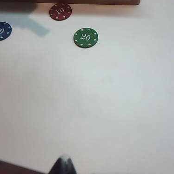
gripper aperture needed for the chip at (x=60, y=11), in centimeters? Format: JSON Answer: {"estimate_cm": 3.9}
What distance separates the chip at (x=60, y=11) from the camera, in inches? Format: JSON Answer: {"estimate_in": 14.2}
